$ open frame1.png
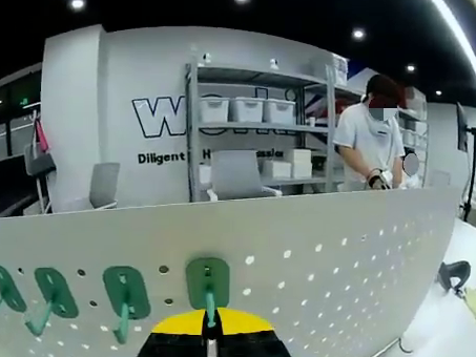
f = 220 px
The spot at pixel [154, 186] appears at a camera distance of 244cm.
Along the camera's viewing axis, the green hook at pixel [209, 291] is 12cm out.
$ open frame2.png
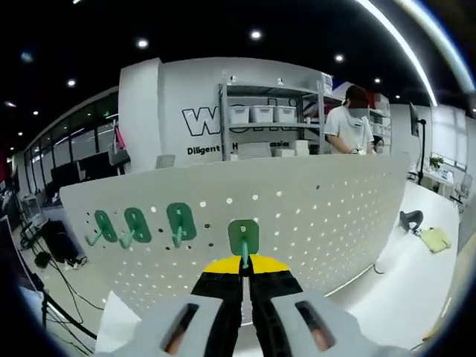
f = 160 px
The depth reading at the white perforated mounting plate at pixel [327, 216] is 19cm.
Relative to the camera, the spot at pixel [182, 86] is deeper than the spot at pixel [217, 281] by 200cm.
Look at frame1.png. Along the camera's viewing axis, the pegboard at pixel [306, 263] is 14cm out.
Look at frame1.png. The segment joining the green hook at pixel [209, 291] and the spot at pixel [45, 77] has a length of 276cm.
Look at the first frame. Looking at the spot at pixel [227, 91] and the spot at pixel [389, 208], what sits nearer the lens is the spot at pixel [389, 208].
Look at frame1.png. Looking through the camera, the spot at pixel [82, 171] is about 191cm away.
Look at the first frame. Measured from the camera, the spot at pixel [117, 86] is 208cm away.
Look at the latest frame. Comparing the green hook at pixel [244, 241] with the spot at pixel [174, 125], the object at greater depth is the spot at pixel [174, 125].
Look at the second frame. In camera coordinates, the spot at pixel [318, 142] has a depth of 274cm.
